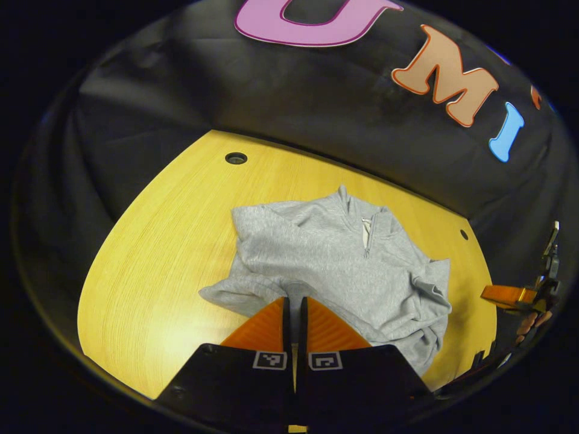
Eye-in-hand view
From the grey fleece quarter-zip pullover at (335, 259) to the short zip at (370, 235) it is 4.0 inches.
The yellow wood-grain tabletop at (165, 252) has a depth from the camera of 9.5 inches.
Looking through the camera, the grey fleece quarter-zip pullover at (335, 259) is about 11.5 inches away.
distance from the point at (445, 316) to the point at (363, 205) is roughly 12.7 inches
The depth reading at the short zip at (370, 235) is 13.5 inches.
